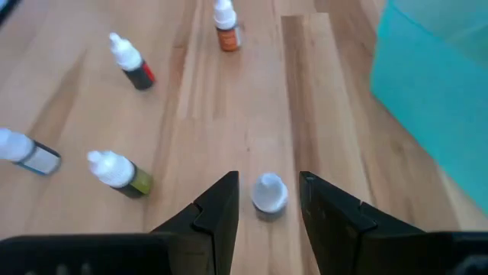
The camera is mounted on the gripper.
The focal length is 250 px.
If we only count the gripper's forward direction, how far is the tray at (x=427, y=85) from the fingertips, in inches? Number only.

1.6

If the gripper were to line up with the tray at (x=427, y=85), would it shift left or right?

right

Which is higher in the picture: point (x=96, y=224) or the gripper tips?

the gripper tips

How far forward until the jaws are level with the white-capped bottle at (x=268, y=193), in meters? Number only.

0.014

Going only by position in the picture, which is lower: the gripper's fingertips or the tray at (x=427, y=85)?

the gripper's fingertips

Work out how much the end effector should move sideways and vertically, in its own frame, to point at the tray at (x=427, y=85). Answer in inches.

3.5 right and 1.4 up

